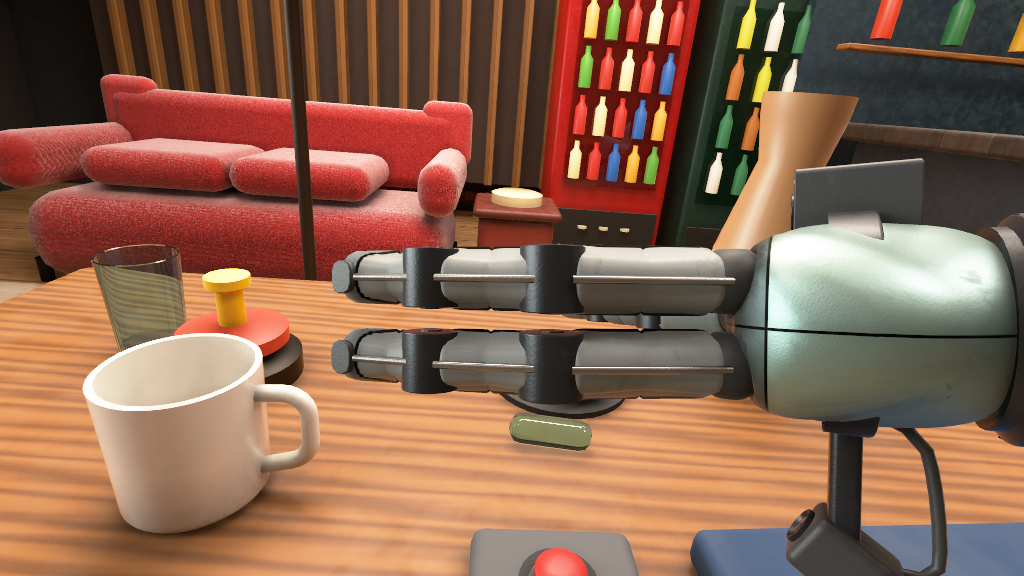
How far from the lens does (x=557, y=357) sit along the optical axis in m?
0.13

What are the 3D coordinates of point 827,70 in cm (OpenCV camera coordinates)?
(178.6, -123.1, 282.1)

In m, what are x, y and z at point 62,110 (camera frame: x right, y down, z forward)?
(-3.904, -1.542, 4.329)

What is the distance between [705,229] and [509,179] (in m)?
1.65

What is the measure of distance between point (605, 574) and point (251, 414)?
22.7 cm

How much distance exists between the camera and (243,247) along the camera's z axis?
2.40 meters

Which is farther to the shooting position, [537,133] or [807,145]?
[537,133]

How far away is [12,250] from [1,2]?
103.21 inches

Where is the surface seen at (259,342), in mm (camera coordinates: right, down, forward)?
(-214, 46, 423)

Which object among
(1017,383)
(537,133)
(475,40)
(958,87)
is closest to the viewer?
(1017,383)

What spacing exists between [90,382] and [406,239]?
2193 millimetres

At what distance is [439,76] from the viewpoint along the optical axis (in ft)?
12.55

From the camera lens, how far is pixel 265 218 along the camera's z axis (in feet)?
7.92

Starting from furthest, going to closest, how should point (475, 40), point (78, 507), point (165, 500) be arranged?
point (475, 40) > point (78, 507) > point (165, 500)

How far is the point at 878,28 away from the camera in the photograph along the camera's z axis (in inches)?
99.36

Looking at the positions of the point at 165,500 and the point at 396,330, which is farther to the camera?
the point at 165,500

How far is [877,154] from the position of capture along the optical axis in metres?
2.33

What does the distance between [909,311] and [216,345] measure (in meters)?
0.37

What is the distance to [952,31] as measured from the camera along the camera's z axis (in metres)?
2.53

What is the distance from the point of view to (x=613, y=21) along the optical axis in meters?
2.76

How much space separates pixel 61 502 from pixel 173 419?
0.13m

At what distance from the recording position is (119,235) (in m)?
2.37

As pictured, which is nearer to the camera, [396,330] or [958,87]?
[396,330]
